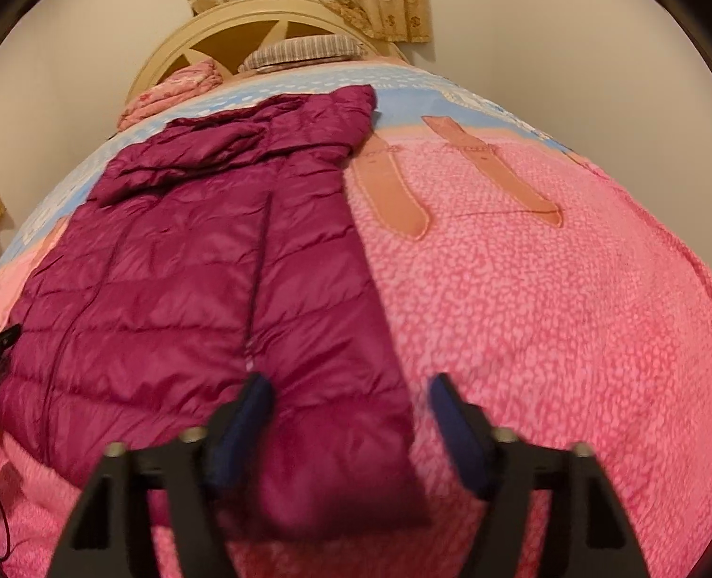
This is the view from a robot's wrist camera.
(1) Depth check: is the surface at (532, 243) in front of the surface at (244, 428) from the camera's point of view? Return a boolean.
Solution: false
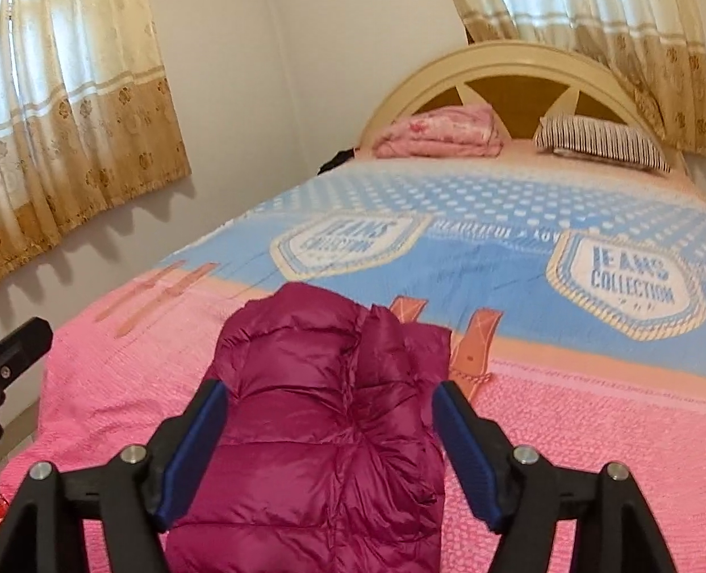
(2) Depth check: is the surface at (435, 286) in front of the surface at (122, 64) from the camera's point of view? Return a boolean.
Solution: true
